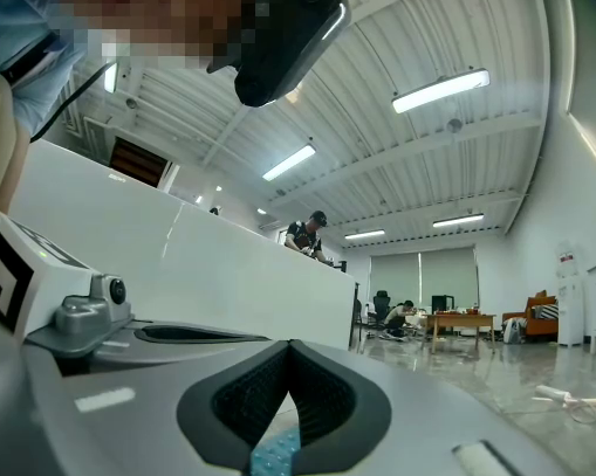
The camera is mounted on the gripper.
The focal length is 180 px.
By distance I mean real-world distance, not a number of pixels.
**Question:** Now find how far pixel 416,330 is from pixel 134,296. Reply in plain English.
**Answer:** Pixel 416,330 lies at a distance from pixel 134,296 of about 14.7 ft.

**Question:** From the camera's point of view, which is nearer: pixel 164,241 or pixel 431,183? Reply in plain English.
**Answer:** Between pixel 164,241 and pixel 431,183, the one closer to the camera is pixel 164,241.

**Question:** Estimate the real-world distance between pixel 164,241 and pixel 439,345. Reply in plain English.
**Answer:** Taking depth into account, pixel 164,241 and pixel 439,345 are 10.3 ft apart.

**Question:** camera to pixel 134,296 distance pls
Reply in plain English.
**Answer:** In this image, the depth of pixel 134,296 is roughly 0.9 ft.

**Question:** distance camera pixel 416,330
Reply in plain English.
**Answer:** In camera coordinates, pixel 416,330 has a depth of 10.3 ft.

